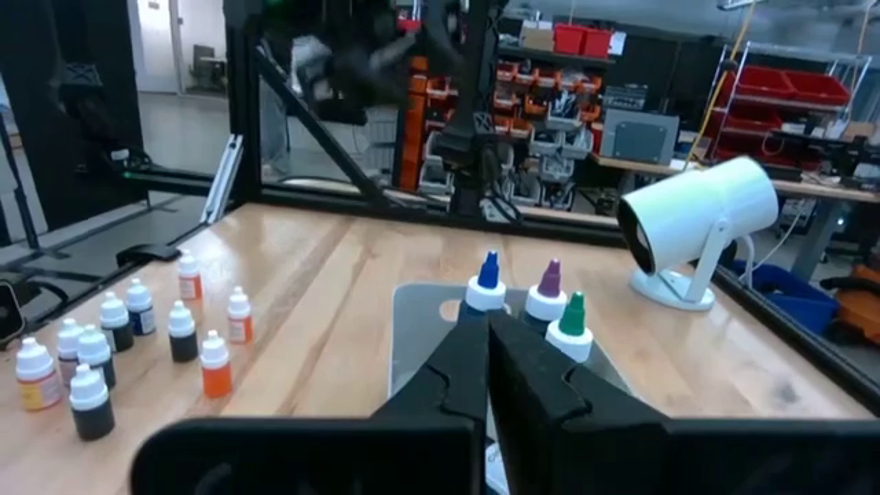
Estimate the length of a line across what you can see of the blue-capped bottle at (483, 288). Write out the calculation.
Physical size ≈ 2.8 cm
Endpoints: (467, 283), (505, 296)
Size in pixels = √((505 − 467)² + (296 − 283)²) = 40 px
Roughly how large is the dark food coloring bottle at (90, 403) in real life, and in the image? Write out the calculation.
Physical size ≈ 4.8 cm
Endpoints: (81, 364), (98, 438)
Size in pixels = √((98 − 81)² + (438 − 364)²) = 76 px
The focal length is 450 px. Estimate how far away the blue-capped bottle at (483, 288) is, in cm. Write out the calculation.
Depth = focal length × physical size ÷ size in pixels = 450 × 2.8 ÷ 40 = 31.5 cm
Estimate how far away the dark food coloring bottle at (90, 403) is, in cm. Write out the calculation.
Depth = focal length × physical size ÷ size in pixels = 450 × 4.8 ÷ 76 = 28.4 cm
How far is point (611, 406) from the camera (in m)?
0.06
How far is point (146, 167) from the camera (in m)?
0.76
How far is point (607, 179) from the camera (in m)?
2.37
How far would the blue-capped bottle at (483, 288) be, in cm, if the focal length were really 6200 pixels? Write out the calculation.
Depth = focal length × physical size ÷ size in pixels = 6200 × 2.8 ÷ 40 = 434.0 cm
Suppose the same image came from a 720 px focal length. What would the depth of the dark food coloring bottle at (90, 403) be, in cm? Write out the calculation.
Depth = focal length × physical size ÷ size in pixels = 720 × 4.8 ÷ 76 = 45.5 cm
